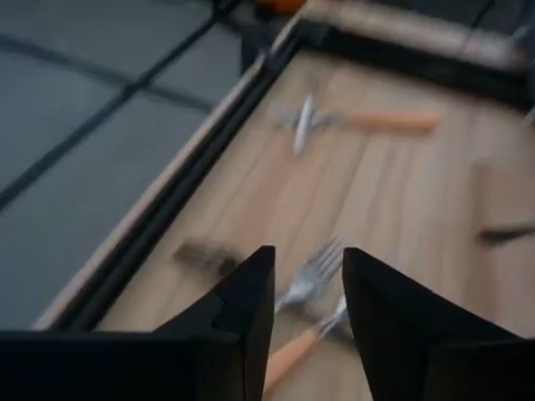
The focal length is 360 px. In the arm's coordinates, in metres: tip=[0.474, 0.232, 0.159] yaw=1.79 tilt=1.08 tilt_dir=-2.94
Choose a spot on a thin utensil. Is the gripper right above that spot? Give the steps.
Thin utensil: pixel (317, 272)
Where the gripper would land: below the picture
Gap right in the picture ≈ 0.023 m
Gap up in the picture ≈ 0.096 m
Picture right, in the arm's axes = (cos(yaw), sin(yaw)) = (cos(1.79), sin(1.79)) = (-0.217, 0.976)
Picture up, in the arm's axes = (-sin(yaw), cos(yaw)) = (-0.976, -0.217)
Move = gap right × picture right + gap up × picture up = 0.023 × (-0.217, 0.976) + 0.096 × (-0.976, -0.217) = (-0.099, 0.002) m
Goal = tip + move = (0.474, 0.232) + (-0.099, 0.002) = (0.375, 0.234) m
Length of the move = √((-0.099)² + 0.002²) = 0.099 m
Lined up (within 0.02 m)? 0.099 ≥ 0.02, so no
